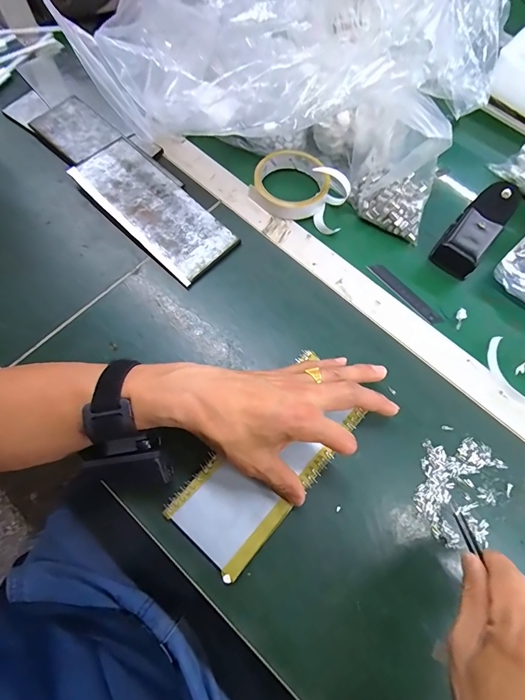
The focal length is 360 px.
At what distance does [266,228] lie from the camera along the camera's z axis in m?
0.428

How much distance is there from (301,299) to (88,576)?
41.6 cm

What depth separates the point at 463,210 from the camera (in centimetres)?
44.9

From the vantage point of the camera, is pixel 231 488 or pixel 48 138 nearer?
pixel 231 488

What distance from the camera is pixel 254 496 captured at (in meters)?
0.318

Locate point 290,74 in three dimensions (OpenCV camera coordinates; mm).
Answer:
(29, -282, 369)

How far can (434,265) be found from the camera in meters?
0.430

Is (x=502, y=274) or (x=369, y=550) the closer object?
(x=369, y=550)

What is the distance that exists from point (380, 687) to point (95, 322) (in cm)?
40.4

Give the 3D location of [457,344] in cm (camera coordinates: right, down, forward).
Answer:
(21.2, -0.6, 39.2)

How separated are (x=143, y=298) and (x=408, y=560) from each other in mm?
356

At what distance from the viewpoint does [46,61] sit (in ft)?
1.786

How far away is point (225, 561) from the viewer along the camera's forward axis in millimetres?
299

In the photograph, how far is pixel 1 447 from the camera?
27.0cm

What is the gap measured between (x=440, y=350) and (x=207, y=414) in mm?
266

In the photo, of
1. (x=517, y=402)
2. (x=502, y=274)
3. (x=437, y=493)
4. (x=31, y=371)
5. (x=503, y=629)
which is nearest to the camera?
(x=503, y=629)

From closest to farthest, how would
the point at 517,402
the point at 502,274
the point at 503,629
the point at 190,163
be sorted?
1. the point at 503,629
2. the point at 517,402
3. the point at 502,274
4. the point at 190,163

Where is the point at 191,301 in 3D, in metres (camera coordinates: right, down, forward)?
(-0.077, -0.053, 0.389)

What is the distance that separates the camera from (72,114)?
0.460 meters

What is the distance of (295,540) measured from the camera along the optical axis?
12.33 inches

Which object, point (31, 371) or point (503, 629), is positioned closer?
point (503, 629)

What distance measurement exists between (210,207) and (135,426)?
0.283 meters

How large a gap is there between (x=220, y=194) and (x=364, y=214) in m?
0.178
